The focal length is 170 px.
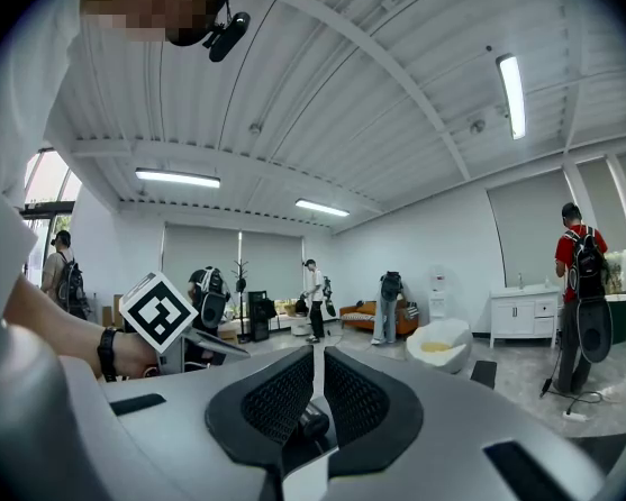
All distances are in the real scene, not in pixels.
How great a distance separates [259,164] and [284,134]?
0.603 m

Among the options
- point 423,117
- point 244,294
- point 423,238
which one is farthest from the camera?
point 244,294

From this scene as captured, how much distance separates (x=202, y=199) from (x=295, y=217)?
2.129 meters

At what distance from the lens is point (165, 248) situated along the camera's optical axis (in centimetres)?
290.6

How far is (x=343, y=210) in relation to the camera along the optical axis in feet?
10.406

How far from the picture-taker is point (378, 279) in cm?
362.3

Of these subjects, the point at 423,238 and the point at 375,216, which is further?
the point at 375,216

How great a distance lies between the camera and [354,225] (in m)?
4.259

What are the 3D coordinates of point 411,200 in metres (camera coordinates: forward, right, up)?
(2.934, 1.897, 0.994)

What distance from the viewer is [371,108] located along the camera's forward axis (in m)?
1.412

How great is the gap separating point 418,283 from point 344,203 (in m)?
2.239

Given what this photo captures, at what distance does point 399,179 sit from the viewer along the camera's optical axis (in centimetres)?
263.1

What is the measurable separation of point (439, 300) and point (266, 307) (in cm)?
322.8

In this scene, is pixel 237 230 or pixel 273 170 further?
pixel 237 230

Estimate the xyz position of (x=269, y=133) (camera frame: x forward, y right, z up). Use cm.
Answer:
(173.4, -51.1, 135.7)

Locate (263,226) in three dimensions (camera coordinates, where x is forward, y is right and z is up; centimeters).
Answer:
(398.1, -118.4, 58.4)

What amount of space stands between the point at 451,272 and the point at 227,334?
3.782 meters

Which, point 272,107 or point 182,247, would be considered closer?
point 272,107

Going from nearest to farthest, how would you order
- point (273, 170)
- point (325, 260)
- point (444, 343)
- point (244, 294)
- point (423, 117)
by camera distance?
1. point (423, 117)
2. point (444, 343)
3. point (273, 170)
4. point (244, 294)
5. point (325, 260)

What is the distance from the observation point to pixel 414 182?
2689mm

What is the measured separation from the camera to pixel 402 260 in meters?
3.180

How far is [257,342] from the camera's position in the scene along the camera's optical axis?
114.09 inches

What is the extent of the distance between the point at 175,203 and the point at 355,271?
14.371 ft
